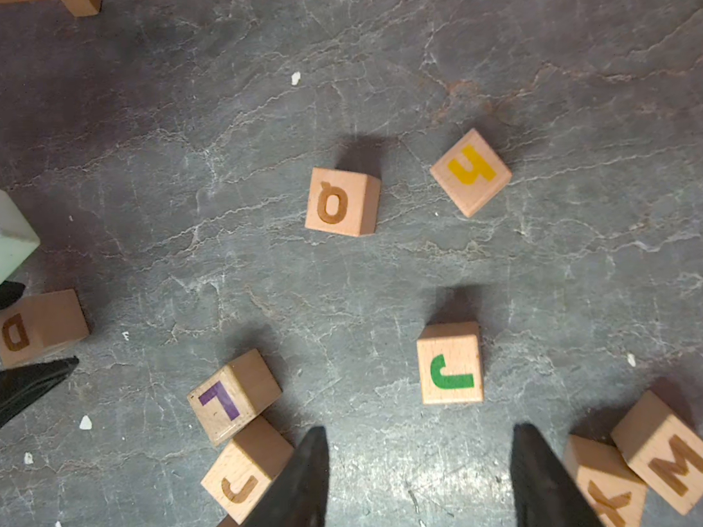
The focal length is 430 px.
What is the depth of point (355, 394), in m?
0.245
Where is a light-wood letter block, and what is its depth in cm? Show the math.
Pixel: (665, 452)
Edges: (642, 479), (689, 427)
Size in the image = sqrt((689 - 642)^2 + (479 - 427)^2) = 70 px
Physical size: about 3.0 cm
Depth = focal length * physical size / size in the image = 430 * 3.0 / 70 = 18.4 cm
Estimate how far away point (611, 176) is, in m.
0.226
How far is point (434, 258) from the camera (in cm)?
24.0
